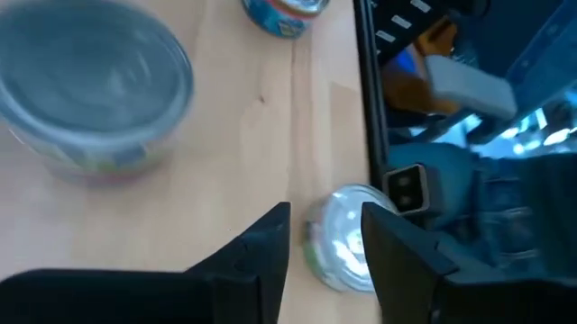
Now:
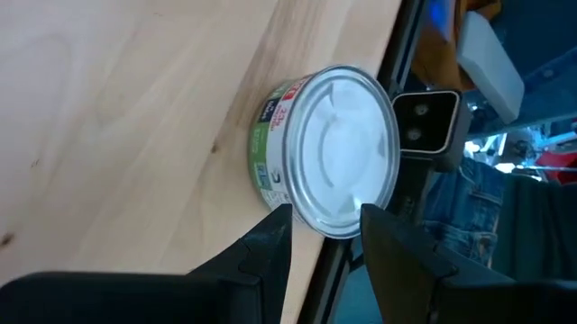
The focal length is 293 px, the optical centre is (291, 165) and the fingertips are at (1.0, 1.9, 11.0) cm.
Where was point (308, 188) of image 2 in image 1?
[347, 267]
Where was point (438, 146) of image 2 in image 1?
[421, 206]
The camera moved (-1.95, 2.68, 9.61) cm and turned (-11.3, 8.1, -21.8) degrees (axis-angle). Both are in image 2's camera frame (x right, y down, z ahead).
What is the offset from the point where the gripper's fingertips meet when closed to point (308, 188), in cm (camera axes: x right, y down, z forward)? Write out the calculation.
In image 1: (347, 267)
Lens distortion: small
Without the rotation = (347, 267) rotated by (11.3, -8.1, 21.8) degrees = (275, 211)
Disparity in x = 275 − 308 = -33 px
Pixels from centre = 275 − 291 = -16 px
Depth = (focal length × move right − pixels from centre × move ahead) ÷ disparity = (293 × (-1.95) − (-16) × 9.61) ÷ (-33) = (-571.35 − (-153.76)) ÷ (-33) = -417.59 ÷ (-33) = 12.7 cm
Right of the camera = (x − centre x) × depth ÷ focal length = (308 − 291) × 12.7 ÷ 293 = 0.7 cm
Down from the camera = (y − centre y) × depth ÷ focal length = (188 − 165) × 12.7 ÷ 293 = 1.0 cm
Offset = (right, down, depth) − fingertips = (0.7, 1.0, 12.7) − (1.0, 1.9, 11.0) = (-0.3, -0.9, 1.7) cm
Between the fingers? no
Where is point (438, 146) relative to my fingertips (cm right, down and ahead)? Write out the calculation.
In image 1: (421, 206)
Lens distortion: small
Without the rotation = (421, 206) rotated by (11.3, -8.1, 21.8) degrees = (361, 183)
Disparity in x = 361 − 438 = -77 px
Pixels from centre = 361 − 291 = 70 px
Depth = (focal length × move right − pixels from centre × move ahead) ÷ disparity = (293 × (-1.95) − 70 × 9.61) ÷ (-77) = (-571.35 − 672.7) ÷ (-77) = -1244.05 ÷ (-77) = 16.2 cm
Right of the camera = (x − centre x) × depth ÷ focal length = (438 − 291) × 16.2 ÷ 293 = 8.1 cm
Down from the camera = (y − centre y) × depth ÷ focal length = (146 − 165) × 16.2 ÷ 293 = -1.1 cm
Offset = (right, down, depth) − fingertips = (8.1, -1.1, 16.2) − (1.0, 1.9, 11.0) = (7.1, -3.0, 5.2) cm
Between the fingers? no
